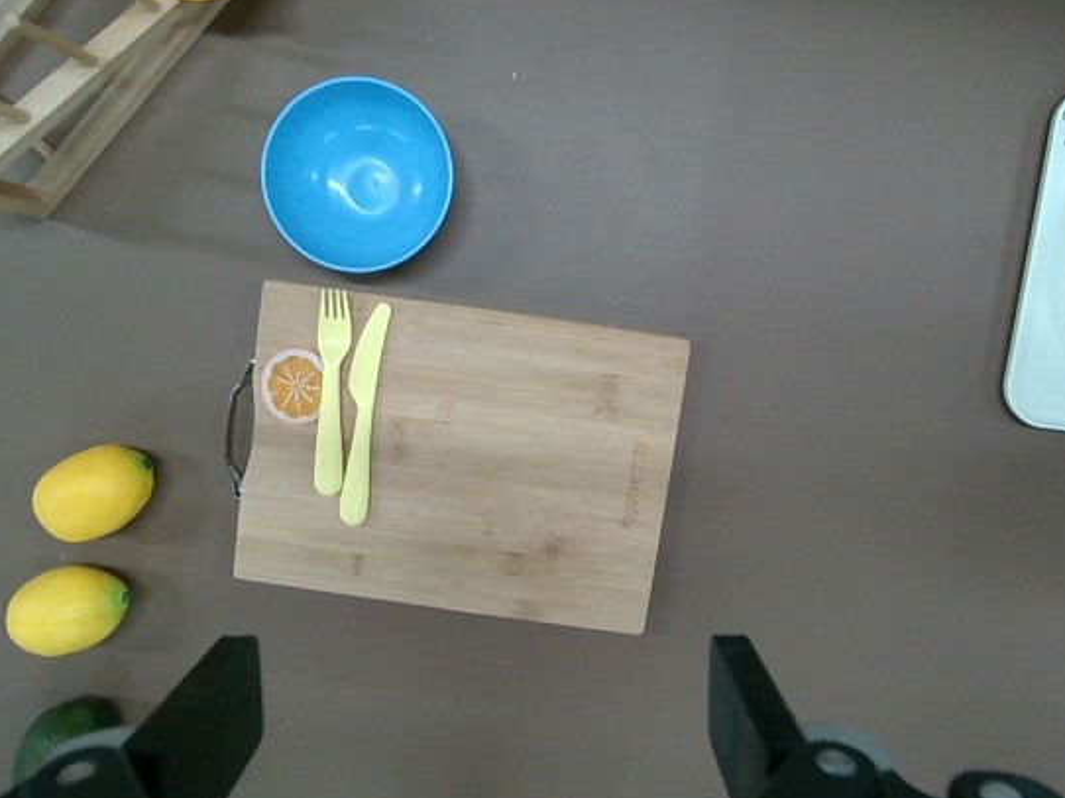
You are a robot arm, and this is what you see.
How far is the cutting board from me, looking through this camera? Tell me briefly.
Roughly 59.1 cm from the viewpoint.
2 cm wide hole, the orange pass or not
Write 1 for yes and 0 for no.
0
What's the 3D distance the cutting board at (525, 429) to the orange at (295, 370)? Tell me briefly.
Looks like 18.2 cm.
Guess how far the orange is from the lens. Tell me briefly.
The depth is 58.4 cm.
